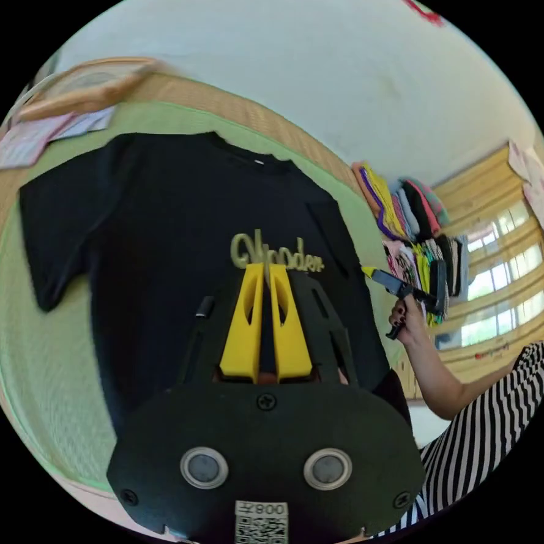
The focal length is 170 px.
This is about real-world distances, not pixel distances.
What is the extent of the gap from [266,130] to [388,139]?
87.0 centimetres

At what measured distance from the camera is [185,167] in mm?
259

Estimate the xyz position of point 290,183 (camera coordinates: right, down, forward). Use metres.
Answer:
(0.050, -0.237, 0.429)

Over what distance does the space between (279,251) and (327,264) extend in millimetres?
151

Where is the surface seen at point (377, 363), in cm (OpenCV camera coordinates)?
(32.9, 28.1, 43.3)

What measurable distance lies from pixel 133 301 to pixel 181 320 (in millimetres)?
65

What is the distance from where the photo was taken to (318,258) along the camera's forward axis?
40.3cm

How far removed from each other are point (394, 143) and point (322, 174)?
0.77 meters

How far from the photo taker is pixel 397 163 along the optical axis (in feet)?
3.06

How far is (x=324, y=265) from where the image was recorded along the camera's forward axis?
0.41 metres

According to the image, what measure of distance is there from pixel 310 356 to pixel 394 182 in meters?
1.67

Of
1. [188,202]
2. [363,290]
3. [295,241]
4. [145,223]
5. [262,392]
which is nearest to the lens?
[262,392]

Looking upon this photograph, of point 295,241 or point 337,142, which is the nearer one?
point 295,241

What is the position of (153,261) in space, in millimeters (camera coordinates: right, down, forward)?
(-153, -14, 192)

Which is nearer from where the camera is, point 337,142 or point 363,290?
point 363,290

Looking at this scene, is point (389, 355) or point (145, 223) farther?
point (389, 355)

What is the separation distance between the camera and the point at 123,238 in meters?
0.17

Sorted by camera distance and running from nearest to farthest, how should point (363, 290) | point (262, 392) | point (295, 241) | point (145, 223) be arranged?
point (262, 392)
point (145, 223)
point (295, 241)
point (363, 290)

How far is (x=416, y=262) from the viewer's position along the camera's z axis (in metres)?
0.69

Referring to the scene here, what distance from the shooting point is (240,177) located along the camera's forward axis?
332 millimetres

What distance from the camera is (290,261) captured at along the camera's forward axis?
34.0 centimetres

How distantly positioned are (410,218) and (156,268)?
1.52 metres

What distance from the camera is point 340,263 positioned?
1.485 ft
